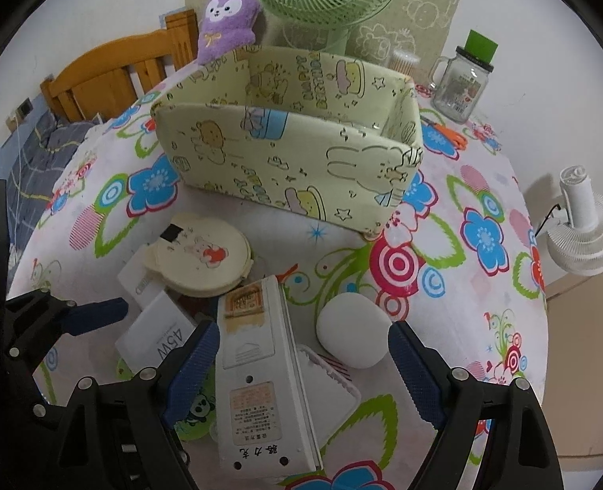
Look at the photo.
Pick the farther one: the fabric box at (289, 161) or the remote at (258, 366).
As for the fabric box at (289, 161) and the remote at (258, 366), the farther away is the fabric box.

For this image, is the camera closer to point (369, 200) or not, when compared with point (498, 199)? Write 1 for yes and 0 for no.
1

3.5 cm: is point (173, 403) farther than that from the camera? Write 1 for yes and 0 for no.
1

